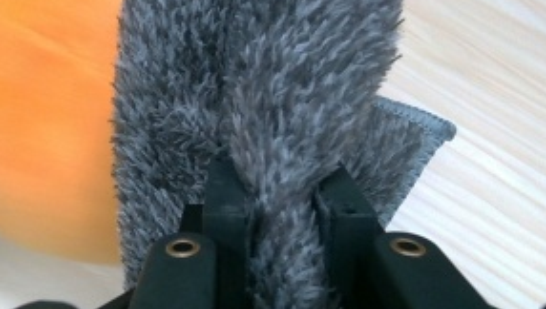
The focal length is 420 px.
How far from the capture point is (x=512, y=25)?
11.65 inches

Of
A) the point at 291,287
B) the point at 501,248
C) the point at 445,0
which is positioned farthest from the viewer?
the point at 445,0

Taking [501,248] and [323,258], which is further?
[501,248]

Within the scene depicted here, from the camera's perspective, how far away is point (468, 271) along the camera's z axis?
22.3 centimetres

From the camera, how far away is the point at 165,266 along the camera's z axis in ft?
0.216

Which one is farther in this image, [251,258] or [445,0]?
[445,0]

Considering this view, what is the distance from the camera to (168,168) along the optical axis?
94 millimetres

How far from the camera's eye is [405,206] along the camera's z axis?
9.12 inches

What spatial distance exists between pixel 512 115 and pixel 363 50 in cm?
22.2

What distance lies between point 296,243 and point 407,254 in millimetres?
20

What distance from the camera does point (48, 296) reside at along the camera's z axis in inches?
7.41

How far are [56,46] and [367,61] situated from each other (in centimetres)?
11.5

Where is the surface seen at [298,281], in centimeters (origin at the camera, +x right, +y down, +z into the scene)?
(0.5, 2.4, 7.9)

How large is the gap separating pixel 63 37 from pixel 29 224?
6.9 centimetres

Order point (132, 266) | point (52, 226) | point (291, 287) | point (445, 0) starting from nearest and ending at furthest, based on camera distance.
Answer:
point (291, 287) → point (132, 266) → point (52, 226) → point (445, 0)

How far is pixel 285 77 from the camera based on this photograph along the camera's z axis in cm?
8.3

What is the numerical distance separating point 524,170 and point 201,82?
23.0cm

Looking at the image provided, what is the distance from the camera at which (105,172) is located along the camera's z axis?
0.142m

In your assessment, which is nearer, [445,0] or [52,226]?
[52,226]

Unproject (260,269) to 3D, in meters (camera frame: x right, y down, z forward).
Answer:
(-0.003, 0.023, 0.081)

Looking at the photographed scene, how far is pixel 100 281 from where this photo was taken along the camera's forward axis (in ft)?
0.640

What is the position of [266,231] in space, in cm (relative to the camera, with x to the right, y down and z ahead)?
(-0.1, 1.5, 8.2)

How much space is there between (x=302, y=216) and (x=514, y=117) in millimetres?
233
